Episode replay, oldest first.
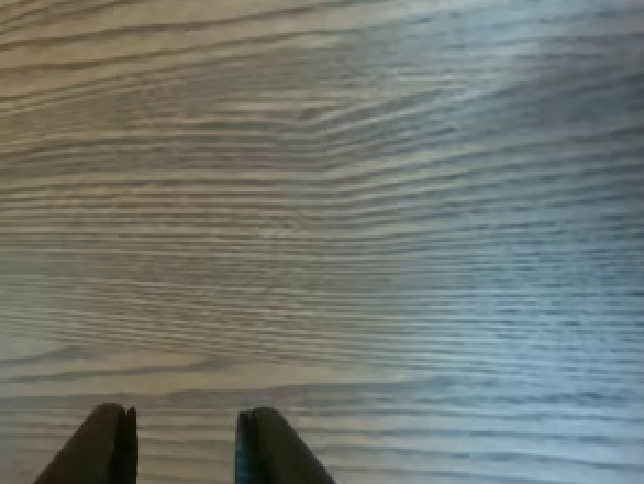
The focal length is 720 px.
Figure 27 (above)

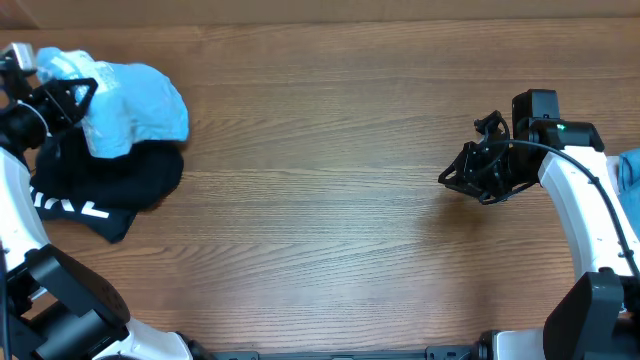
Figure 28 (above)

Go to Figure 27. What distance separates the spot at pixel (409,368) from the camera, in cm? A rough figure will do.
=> 24
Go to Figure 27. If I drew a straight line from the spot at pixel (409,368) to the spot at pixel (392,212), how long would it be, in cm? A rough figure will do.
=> 5
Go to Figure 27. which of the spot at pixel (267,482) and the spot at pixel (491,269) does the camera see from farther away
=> spot at pixel (491,269)
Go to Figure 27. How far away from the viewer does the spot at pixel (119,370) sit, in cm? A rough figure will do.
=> 30
